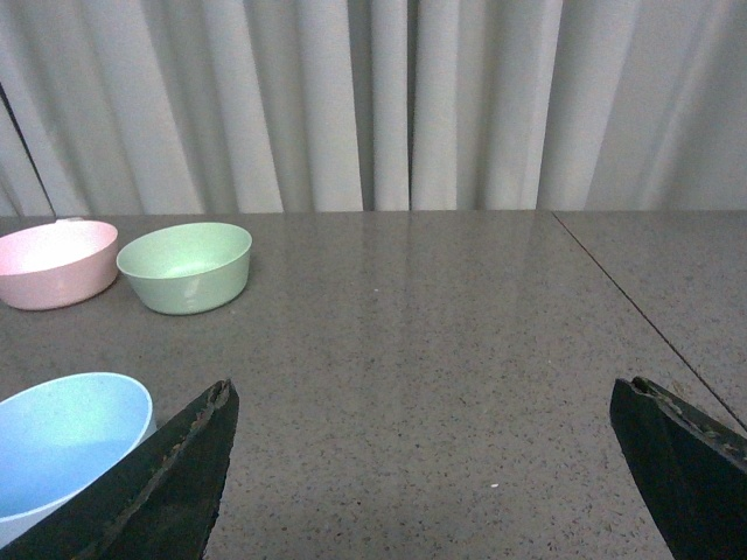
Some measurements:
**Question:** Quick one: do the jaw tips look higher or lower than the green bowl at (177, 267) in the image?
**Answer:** Lower.

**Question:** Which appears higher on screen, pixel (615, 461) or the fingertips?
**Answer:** The fingertips.

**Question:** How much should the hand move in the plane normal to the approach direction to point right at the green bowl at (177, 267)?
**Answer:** Left: 21.0cm; down: 15.2cm.

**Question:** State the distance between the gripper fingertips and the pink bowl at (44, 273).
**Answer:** 41.3cm.

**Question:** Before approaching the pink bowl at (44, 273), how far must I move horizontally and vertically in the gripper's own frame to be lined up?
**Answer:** Left: 29.1cm; down: 11.9cm.

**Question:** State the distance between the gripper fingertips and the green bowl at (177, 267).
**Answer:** 43.0cm.

